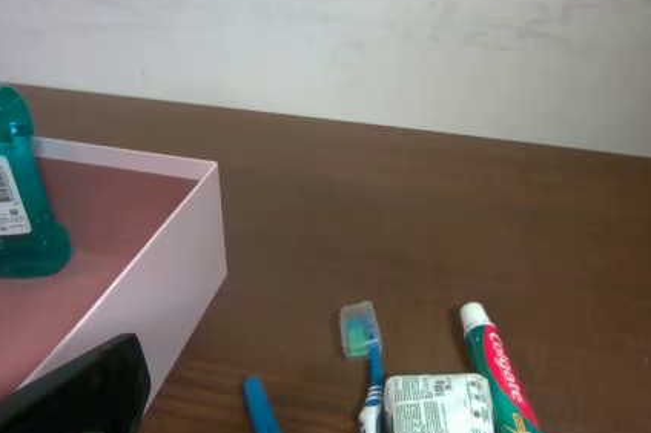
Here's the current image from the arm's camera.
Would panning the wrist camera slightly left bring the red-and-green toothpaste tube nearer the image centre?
no

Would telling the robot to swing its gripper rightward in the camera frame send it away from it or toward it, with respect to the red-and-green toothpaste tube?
toward it

